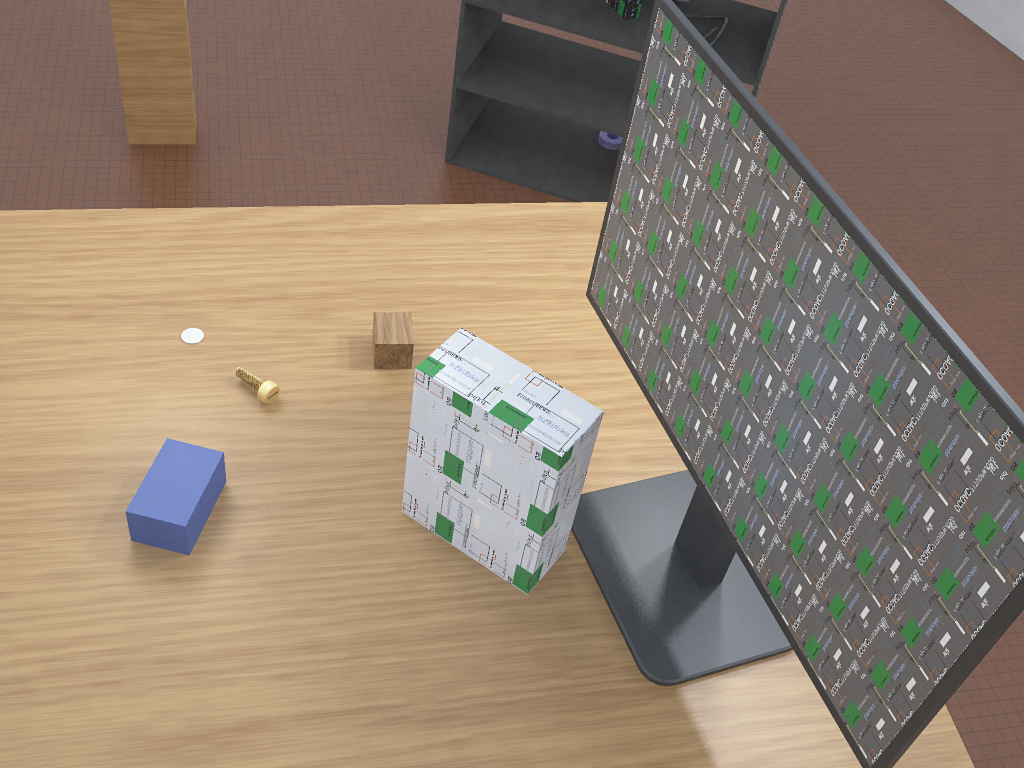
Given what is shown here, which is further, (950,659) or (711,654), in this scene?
(711,654)

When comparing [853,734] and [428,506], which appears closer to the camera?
[853,734]

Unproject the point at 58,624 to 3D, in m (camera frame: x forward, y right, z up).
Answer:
(1.006, -0.396, -0.210)

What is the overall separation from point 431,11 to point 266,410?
230.5cm

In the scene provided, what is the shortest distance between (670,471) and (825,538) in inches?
13.89

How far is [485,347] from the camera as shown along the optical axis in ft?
3.324

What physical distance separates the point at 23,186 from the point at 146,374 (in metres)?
1.525

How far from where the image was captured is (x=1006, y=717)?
6.290 feet

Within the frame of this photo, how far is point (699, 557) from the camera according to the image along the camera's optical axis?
1094 millimetres

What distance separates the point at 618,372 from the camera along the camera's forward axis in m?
1.307

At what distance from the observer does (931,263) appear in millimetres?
2740

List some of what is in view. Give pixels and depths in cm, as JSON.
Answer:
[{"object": "monitor", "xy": [791, 423], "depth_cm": 88.6}, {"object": "block", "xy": [392, 340], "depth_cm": 124.1}]

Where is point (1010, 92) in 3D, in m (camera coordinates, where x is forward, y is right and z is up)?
(3.345, 1.448, 0.847)

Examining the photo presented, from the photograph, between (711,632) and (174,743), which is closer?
(174,743)

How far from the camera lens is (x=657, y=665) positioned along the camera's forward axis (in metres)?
1.043

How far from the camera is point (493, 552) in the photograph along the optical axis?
108.0cm

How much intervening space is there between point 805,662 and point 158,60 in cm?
209.3

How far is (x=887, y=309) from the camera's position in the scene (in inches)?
29.75
